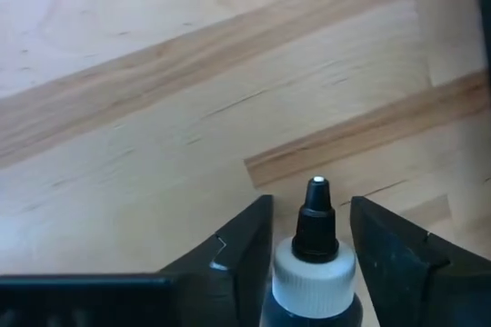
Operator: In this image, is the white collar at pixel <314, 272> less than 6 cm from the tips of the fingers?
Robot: yes
